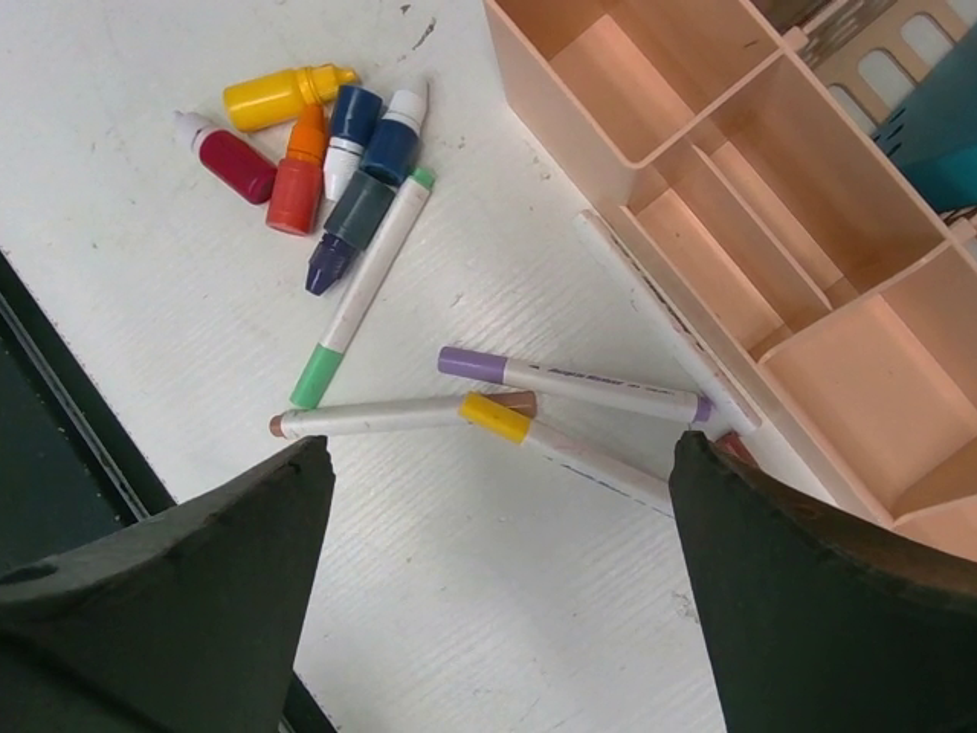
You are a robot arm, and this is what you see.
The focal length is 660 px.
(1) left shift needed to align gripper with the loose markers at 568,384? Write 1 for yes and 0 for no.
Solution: 0
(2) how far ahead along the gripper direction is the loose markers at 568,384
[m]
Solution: Something like 0.100 m.
